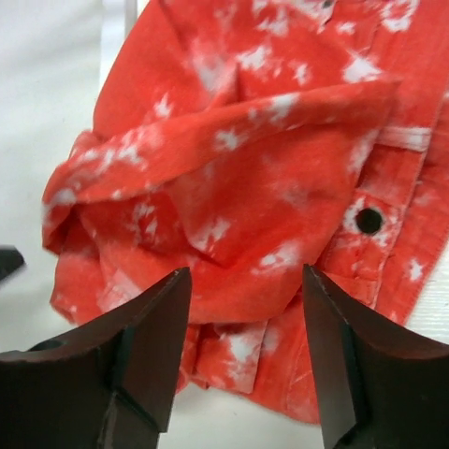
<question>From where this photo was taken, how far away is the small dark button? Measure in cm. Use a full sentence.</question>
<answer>The distance from the camera to the small dark button is 24.7 cm.</answer>
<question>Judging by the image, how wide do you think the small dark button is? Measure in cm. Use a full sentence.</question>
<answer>Width-wise, the small dark button comes in at 1.8 cm.</answer>
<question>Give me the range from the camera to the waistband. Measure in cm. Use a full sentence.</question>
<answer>The waistband sits 23.9 cm from the camera.</answer>
